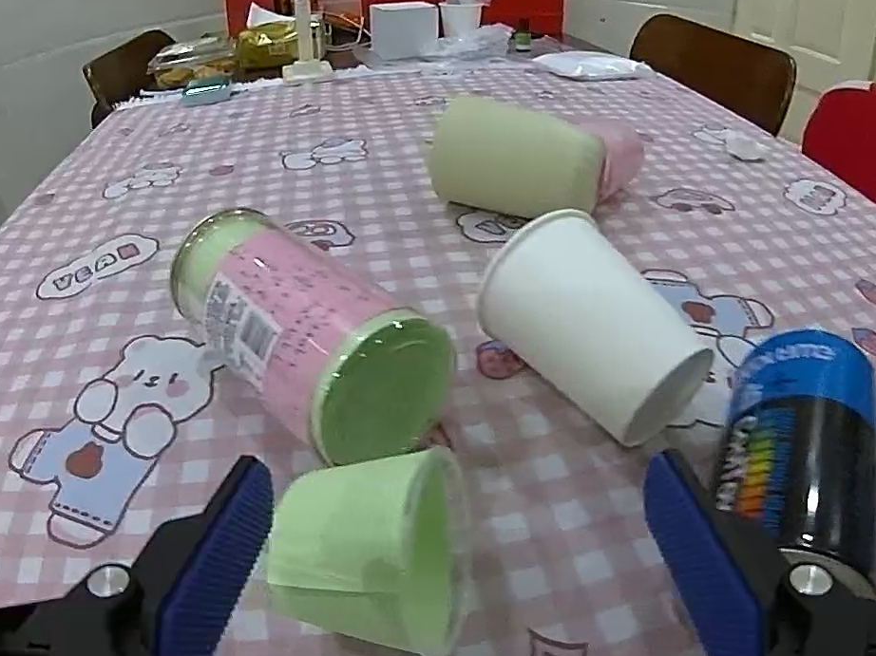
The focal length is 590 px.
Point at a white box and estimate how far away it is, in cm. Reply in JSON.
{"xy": [405, 29], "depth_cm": 85.9}
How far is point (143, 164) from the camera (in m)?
0.504
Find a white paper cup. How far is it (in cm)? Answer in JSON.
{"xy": [558, 295], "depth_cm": 23.2}
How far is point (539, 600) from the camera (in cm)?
17.8
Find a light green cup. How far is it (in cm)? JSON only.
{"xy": [368, 544], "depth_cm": 13.5}
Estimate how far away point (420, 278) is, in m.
0.340
